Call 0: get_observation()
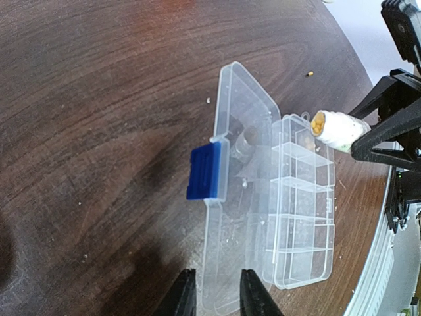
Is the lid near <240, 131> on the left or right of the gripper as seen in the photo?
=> right
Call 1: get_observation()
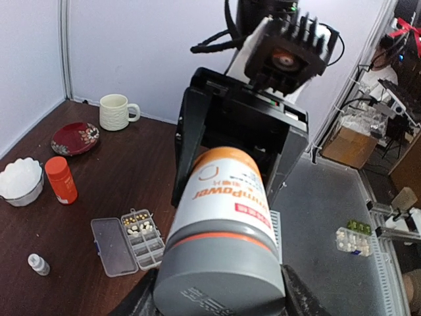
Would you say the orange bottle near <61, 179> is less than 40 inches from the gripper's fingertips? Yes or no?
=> yes
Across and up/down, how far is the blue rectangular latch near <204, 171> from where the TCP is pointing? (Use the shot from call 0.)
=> left 0.3 inches / up 1.8 inches
